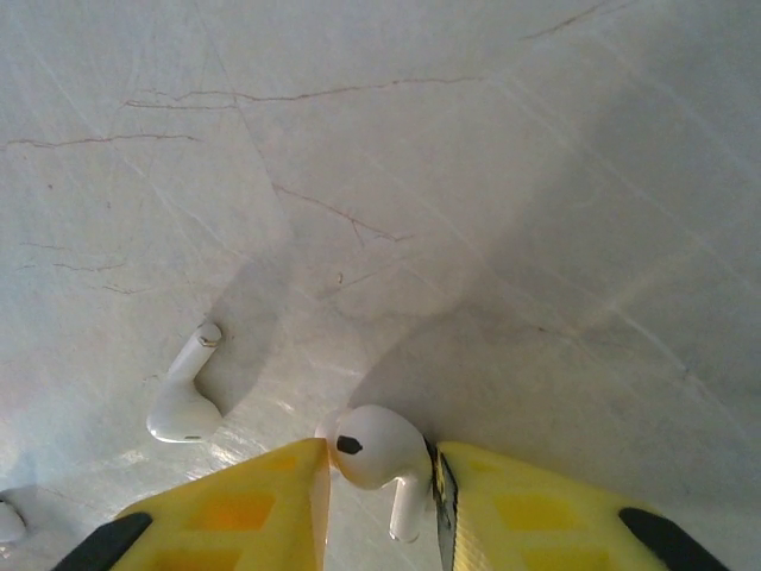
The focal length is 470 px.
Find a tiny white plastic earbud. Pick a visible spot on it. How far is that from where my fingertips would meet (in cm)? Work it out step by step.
Where the fingertips would meet: pixel (382, 463), depth ≈ 9.3 cm
Tiny white plastic earbud: pixel (375, 446), depth ≈ 8.5 cm
Forward = object depth − fingertip depth = 8.5 − 9.3 = -0.8 cm
Right of the fingertips ≈ -0.1 cm
Down from the fingertips ≈ -0.6 cm
Total distance = √(forward² + right² + down²) = √((-0.8)² + (-0.1)² + (-0.6)²) = 1.0 cm
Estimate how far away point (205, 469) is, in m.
0.127
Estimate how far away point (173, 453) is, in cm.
13.2
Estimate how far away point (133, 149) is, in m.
0.101
